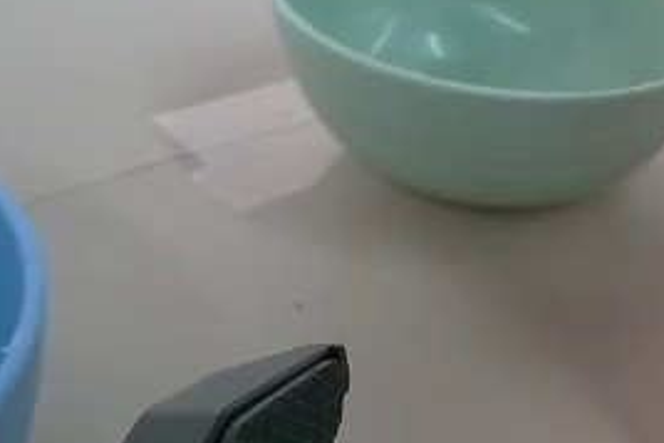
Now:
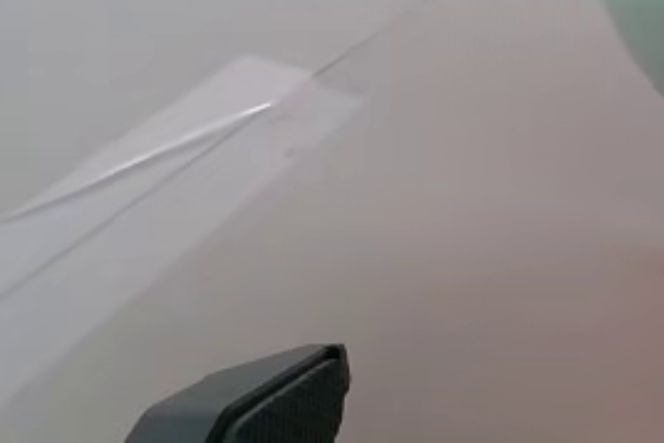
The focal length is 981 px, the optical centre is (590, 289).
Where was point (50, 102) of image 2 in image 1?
hidden
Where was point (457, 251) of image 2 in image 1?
out of view
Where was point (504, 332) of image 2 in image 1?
out of view
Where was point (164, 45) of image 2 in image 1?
out of view
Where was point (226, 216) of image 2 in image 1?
hidden
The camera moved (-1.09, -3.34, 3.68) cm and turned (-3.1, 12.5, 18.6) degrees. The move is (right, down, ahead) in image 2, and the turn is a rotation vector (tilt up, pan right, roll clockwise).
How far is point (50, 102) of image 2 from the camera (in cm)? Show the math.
In image 1: hidden, so can't triangulate
Depth by eye ~ 33.6 cm
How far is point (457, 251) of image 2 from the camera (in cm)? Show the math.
In image 1: out of view, so can't triangulate
Depth by eye ~ 27.5 cm
